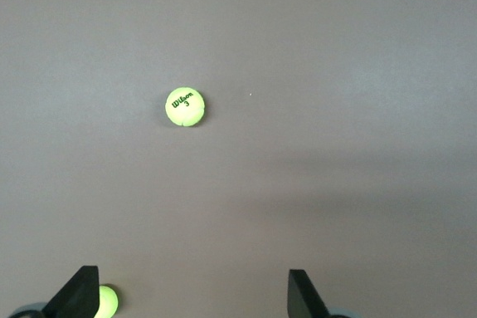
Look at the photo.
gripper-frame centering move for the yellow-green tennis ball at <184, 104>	41 mm to the left / 132 mm up
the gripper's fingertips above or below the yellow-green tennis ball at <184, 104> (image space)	below
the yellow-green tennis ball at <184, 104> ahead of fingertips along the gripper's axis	398 mm
